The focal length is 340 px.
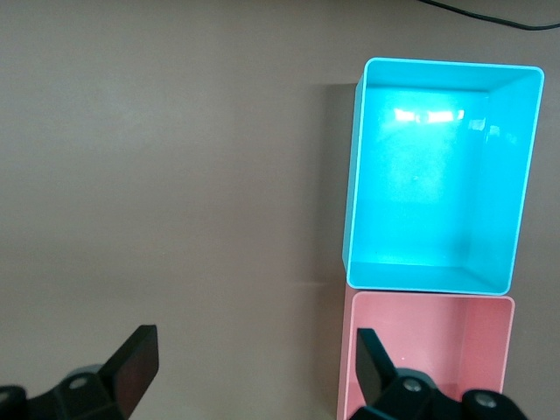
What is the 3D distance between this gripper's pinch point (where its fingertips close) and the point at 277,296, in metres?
0.447

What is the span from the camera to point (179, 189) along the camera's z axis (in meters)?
0.575

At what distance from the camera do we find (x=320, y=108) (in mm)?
553

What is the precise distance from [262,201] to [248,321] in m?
0.219

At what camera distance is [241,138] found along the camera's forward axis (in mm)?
561

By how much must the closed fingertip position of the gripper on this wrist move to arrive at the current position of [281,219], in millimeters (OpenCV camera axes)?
(9, -46, 417)

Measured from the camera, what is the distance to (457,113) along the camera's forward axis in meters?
0.556

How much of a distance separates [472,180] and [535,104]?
0.149m

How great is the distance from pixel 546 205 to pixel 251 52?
0.558m

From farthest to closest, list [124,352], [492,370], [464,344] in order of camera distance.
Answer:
[464,344], [492,370], [124,352]

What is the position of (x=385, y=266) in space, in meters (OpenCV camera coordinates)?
(0.177, 0.094, 0.579)

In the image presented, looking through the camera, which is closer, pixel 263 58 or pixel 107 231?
pixel 263 58

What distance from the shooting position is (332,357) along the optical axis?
0.617 m

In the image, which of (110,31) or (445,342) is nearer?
(110,31)

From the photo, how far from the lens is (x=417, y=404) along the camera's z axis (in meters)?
0.096

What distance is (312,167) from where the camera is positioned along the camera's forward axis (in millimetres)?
567

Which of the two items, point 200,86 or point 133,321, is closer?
point 200,86

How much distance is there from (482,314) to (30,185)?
79.9 centimetres

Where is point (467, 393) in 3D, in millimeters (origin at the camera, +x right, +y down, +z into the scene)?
(54, 53, 98)

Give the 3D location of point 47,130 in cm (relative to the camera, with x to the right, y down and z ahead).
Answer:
(-39.3, -13.5, 56.1)

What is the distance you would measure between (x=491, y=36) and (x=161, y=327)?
74.3 centimetres

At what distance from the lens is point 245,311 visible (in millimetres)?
606

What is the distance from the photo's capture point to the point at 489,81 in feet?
1.667

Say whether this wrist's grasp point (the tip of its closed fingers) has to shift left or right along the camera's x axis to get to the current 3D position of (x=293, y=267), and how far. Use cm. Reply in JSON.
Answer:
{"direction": "right", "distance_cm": 3.1}

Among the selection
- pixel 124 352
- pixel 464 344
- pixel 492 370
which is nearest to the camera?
pixel 124 352

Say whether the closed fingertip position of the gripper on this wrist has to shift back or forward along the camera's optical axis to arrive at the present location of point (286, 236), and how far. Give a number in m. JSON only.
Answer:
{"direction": "forward", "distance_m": 0.421}

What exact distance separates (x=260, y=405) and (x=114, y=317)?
0.316m
